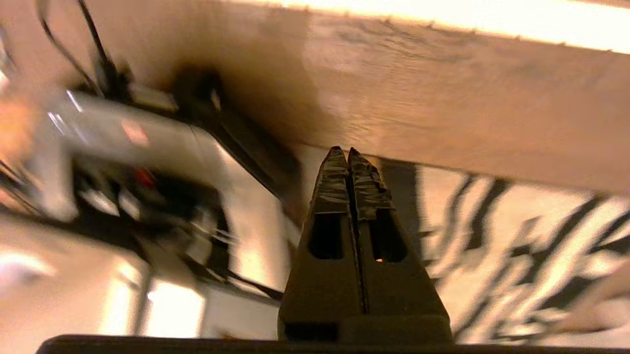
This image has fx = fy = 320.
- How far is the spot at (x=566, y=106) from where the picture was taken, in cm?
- about 55.0 centimetres
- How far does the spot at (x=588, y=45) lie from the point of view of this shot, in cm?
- about 49.3 centimetres
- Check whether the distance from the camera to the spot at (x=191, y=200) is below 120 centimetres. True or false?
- true
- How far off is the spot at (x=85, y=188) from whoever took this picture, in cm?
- about 54.9 centimetres
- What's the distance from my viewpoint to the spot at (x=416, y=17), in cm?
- about 51.6 centimetres
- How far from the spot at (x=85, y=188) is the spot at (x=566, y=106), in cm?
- about 85.2 centimetres
